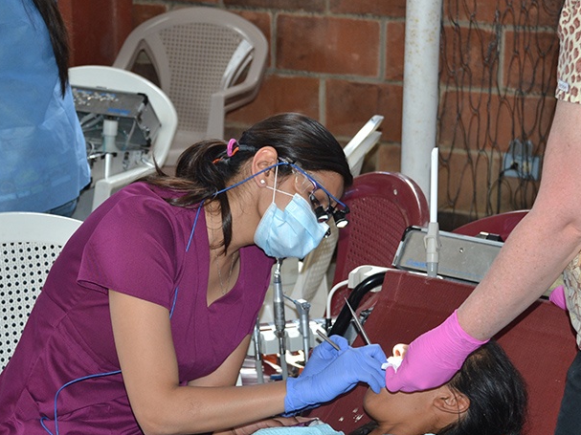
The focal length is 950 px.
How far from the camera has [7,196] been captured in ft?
8.10

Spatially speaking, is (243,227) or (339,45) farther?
(339,45)

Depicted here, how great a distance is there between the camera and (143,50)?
429 centimetres

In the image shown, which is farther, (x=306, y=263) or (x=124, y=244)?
(x=306, y=263)

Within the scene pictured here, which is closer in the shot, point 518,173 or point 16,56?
point 16,56

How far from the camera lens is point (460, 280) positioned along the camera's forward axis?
1.75 metres

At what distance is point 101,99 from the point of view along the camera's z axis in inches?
125

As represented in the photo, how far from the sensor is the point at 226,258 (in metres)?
1.77

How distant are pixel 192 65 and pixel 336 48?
2.09ft

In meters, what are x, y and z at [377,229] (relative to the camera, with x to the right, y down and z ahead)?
(0.22, 0.03, 2.35)

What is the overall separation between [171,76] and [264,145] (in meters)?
2.62

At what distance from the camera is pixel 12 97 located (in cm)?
243

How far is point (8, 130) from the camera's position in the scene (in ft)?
7.98

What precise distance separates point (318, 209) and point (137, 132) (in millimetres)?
1501

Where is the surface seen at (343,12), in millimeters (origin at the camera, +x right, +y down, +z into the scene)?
(219, -855, 3987)

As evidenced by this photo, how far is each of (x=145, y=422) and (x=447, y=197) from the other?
8.69 ft

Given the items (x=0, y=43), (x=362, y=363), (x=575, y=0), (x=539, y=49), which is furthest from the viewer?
(x=539, y=49)

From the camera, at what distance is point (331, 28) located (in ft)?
13.2

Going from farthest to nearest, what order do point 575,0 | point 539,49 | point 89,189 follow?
point 539,49 > point 89,189 > point 575,0

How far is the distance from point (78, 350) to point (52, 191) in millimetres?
925

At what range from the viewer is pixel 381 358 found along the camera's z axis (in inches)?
61.2

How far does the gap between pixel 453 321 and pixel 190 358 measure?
570 mm

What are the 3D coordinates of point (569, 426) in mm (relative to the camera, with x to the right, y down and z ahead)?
(363, 273, 1237)
